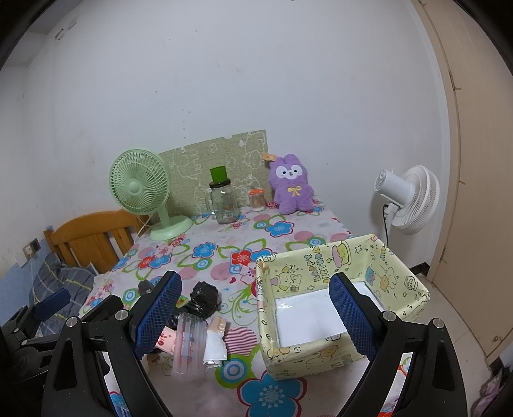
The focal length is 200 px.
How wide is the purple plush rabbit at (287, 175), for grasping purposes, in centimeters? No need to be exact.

Around 12 centimeters

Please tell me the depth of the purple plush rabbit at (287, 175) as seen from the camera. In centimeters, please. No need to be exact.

Around 64 centimeters

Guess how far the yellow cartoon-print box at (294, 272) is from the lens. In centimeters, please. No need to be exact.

Around 29 centimeters

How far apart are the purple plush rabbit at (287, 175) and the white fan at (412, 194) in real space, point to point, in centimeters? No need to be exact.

Around 49 centimeters

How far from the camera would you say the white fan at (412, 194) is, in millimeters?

Around 568 millimeters

